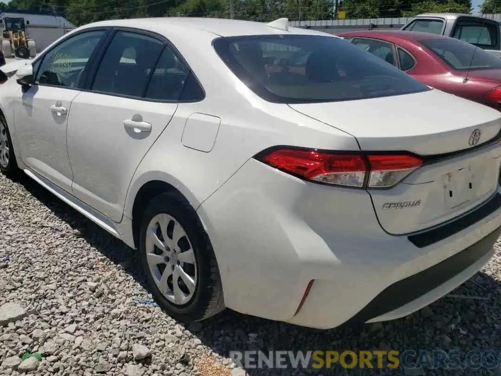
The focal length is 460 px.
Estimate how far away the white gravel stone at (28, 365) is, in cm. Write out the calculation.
Edge pixels: (18, 366), (39, 362)
Actual size ≈ 10.3 cm
Size in the image = sqrt((39 - 18)^2 + (366 - 362)^2) = 21 px
Distance from the camera = focal length * actual size / size in the image = 460 * 10.3 / 21 = 225.6 cm
